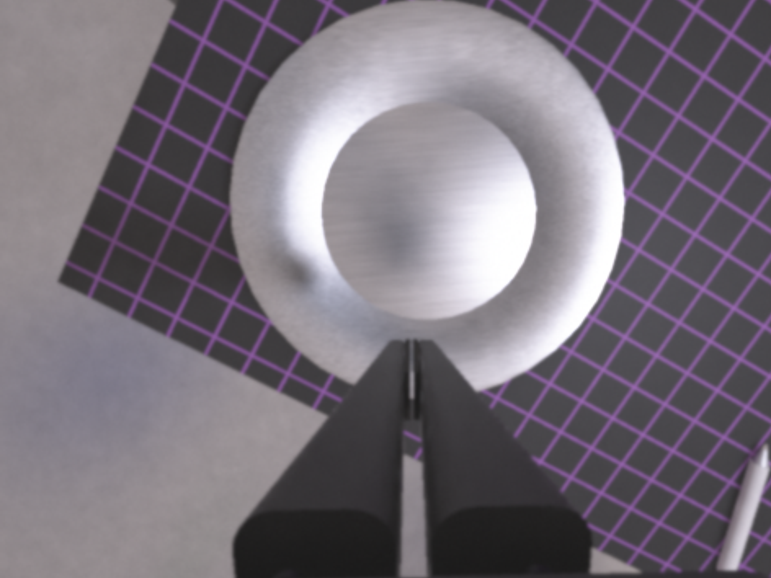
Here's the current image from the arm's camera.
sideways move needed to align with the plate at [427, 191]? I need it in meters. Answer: Right: 0.011 meters
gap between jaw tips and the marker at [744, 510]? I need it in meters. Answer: 0.353 meters
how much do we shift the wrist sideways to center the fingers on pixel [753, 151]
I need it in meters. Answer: Right: 0.245 meters
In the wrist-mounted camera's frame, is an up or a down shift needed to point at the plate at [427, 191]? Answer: Up
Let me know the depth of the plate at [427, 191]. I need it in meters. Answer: 0.285 meters
